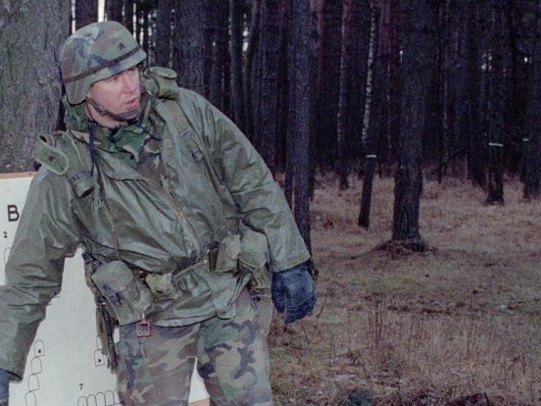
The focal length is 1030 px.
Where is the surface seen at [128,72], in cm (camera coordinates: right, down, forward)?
(-55, -50, 401)

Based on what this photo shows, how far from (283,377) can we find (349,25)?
23653 millimetres

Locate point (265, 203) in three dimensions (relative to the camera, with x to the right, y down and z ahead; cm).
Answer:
(-3, 0, 432)

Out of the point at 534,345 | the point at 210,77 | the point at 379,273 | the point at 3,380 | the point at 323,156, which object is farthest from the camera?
the point at 323,156

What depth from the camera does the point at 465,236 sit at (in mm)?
17857

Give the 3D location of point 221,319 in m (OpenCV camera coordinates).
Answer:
(-0.21, 0.48, 4.27)

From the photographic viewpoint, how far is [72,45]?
4032 millimetres

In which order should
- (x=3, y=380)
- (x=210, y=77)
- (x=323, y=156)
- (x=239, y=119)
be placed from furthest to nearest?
(x=323, y=156)
(x=239, y=119)
(x=210, y=77)
(x=3, y=380)

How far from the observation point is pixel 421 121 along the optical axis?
55.0ft

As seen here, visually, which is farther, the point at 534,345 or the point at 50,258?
the point at 534,345

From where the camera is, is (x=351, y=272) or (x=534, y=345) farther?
(x=351, y=272)

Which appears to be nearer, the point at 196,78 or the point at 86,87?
the point at 86,87

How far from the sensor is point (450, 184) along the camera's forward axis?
1110 inches

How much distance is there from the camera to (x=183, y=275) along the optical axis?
164 inches

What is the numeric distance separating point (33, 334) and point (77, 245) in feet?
1.34

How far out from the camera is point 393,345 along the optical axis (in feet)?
30.1

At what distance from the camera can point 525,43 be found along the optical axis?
37.2 m

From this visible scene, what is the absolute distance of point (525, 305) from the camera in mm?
11938

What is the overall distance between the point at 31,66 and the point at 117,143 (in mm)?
1393

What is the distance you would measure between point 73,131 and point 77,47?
12.9 inches

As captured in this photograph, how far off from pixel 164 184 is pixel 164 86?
396 mm

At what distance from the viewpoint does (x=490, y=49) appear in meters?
26.7

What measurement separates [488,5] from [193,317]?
3168cm
